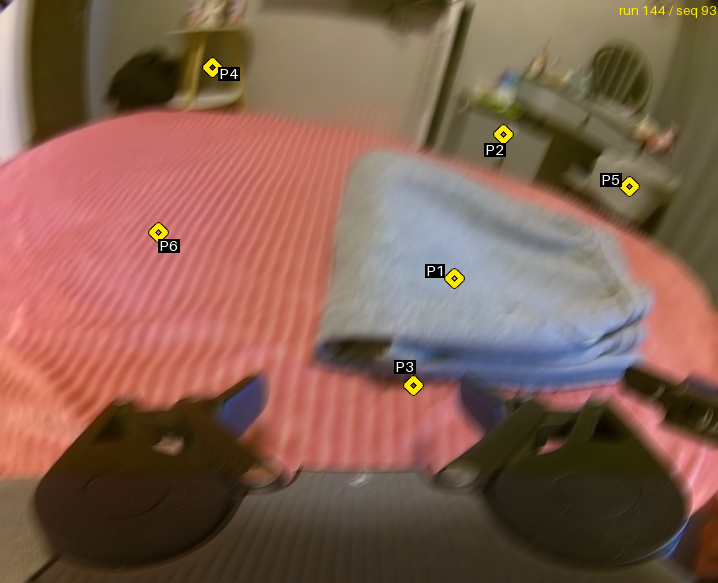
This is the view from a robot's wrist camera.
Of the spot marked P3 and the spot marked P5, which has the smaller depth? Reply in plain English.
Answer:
Looks like the spot marked P3.
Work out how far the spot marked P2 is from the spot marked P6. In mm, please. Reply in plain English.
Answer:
Estimated: 1622 millimeters.
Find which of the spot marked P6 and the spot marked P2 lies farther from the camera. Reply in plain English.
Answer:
Farther: the spot marked P2
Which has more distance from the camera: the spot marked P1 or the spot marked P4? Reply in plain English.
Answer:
the spot marked P4
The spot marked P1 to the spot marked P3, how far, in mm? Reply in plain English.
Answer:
Roughly 78 millimeters.
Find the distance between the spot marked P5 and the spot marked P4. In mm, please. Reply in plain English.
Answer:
Just about 2559 millimeters.
